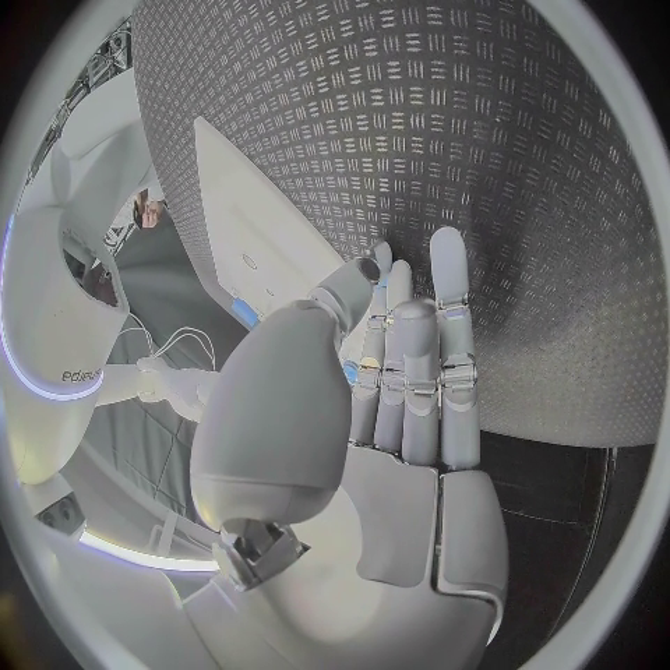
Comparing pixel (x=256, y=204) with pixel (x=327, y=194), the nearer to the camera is pixel (x=327, y=194).
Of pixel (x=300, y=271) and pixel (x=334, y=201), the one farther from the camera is pixel (x=300, y=271).
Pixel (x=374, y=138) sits 7.1 centimetres from the camera.
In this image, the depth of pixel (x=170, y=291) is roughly 90.8 centimetres.
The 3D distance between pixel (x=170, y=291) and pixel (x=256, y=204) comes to 126.9 centimetres.
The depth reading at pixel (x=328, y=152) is 8.7 centimetres.
